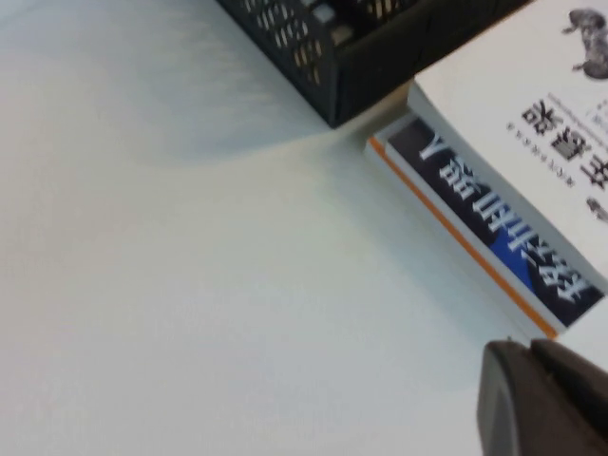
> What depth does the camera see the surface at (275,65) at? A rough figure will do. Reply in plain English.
The camera is 493 millimetres from the surface at (275,65).
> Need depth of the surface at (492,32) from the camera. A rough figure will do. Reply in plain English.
Estimated at 418 millimetres.
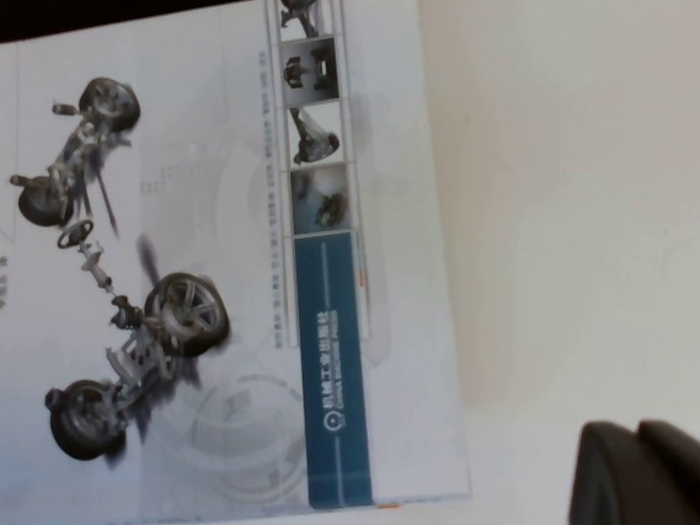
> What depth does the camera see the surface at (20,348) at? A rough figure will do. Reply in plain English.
The camera is 236 millimetres from the surface at (20,348).
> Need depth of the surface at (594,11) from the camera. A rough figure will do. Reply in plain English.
Estimated at 301 millimetres.
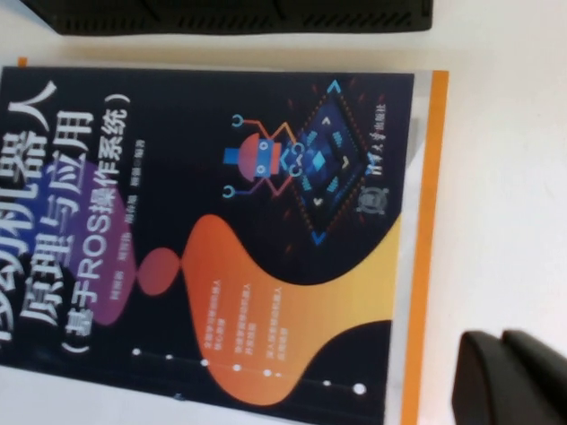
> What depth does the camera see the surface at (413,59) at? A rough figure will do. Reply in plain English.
The camera is 291 millimetres from the surface at (413,59).
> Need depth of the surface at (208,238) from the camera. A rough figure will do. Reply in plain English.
Estimated at 257 millimetres.
